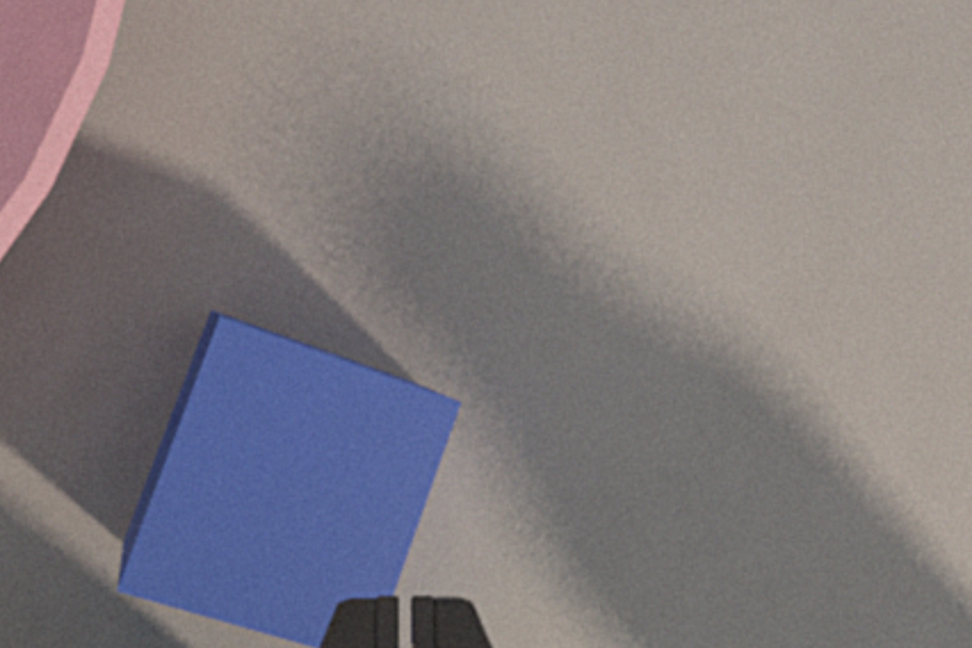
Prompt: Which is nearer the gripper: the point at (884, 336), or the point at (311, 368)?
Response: The point at (311, 368)

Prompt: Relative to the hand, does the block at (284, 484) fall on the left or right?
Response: Left

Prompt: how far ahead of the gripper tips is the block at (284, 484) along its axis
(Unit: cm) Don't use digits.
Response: Four centimetres

